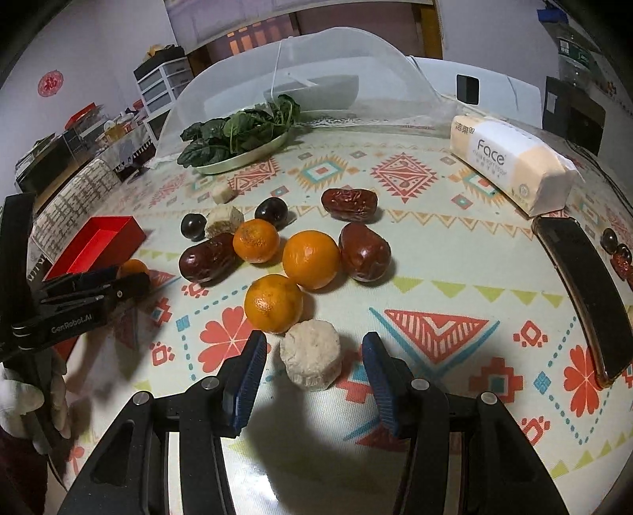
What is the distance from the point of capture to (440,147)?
0.858 feet

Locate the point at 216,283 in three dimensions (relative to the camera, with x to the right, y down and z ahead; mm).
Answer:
(-75, 8, 179)

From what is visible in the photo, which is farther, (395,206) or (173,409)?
(395,206)

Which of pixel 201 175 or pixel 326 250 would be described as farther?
pixel 201 175

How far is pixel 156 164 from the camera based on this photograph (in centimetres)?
47.3

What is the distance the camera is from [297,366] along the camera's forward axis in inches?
3.81

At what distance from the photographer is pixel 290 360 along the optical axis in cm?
9.8

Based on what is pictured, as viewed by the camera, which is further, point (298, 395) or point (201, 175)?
point (201, 175)

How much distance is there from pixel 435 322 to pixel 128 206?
1.689 ft

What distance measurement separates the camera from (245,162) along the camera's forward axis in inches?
12.07

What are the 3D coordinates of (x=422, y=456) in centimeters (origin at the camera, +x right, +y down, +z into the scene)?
(2.8, 4.6, 4.4)

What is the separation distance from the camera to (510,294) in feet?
0.400

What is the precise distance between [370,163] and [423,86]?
0.176 metres

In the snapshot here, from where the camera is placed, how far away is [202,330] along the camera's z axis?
0.503ft

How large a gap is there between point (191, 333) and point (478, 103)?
0.634 m

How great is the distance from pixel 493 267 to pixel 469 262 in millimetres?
20

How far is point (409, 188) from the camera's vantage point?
0.210 metres

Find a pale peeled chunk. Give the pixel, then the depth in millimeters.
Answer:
(311, 361), 96 millimeters
